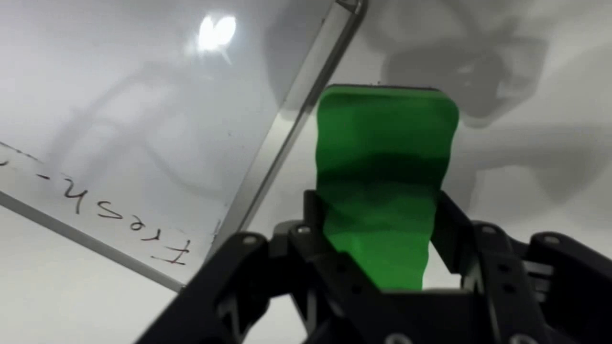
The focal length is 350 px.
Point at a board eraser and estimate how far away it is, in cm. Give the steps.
Pixel: (387, 129)
Opposite edges: (316, 184), (439, 191)
Apparent size = sqrt((439 - 316)**2 + (191 - 184)**2) = 123 px
Actual size ~ 5.2 cm
Distance = focal length * actual size / apparent size = 350 * 5.2 / 123 = 14.8 cm
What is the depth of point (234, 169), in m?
0.24
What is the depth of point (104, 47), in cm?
21.3
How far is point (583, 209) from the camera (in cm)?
21.4
